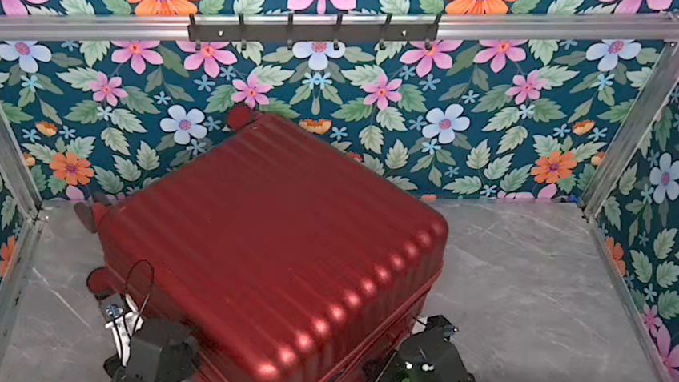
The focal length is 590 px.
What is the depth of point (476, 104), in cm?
108.4
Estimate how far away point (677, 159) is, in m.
1.006
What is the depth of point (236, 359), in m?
0.743
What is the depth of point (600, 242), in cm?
122.0
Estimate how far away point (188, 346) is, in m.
0.676
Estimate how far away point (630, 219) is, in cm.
113.6
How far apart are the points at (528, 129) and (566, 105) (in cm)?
7.7
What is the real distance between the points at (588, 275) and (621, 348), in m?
0.166
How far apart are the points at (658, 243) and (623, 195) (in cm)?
14.9
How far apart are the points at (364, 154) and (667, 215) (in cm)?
54.9
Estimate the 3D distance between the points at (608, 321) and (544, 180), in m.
0.328
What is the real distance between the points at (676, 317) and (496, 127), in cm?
45.9
